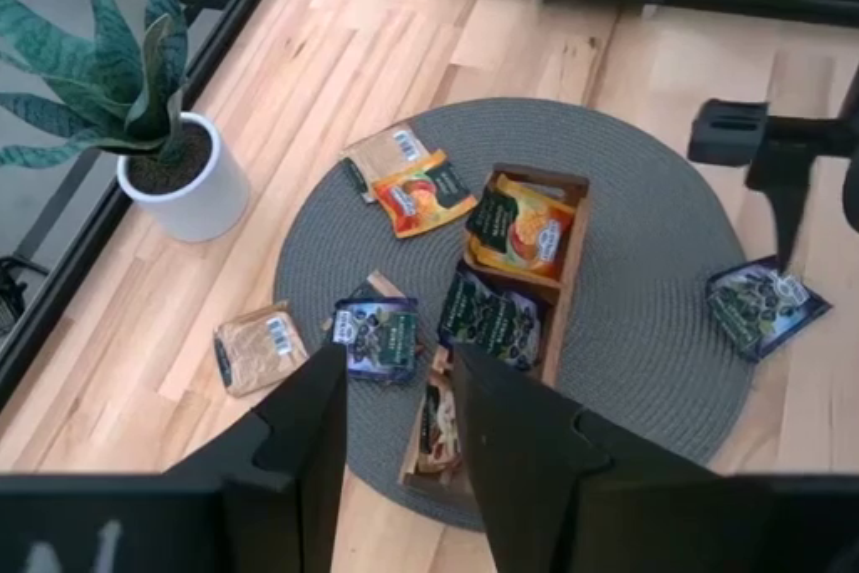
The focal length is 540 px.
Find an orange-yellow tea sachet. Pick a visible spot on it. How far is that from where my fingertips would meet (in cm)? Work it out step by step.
Where the fingertips would meet: pixel (402, 371), depth: about 11.0 cm
Orange-yellow tea sachet: pixel (424, 196), depth: about 47.4 cm
Ahead = object depth - fingertip depth = 47.4 - 11.0 = 36.4 cm
Right of the fingertips: about 5.3 cm
Down from the fingertips: about -8.8 cm
Distance = sqrt(ahead^2 + right^2 + down^2) = sqrt(36.4^2 + 5.3^2 + (-8.8)^2) = 37.8 cm
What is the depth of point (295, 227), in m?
0.49
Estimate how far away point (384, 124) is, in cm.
52.5
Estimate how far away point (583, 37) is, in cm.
52.5
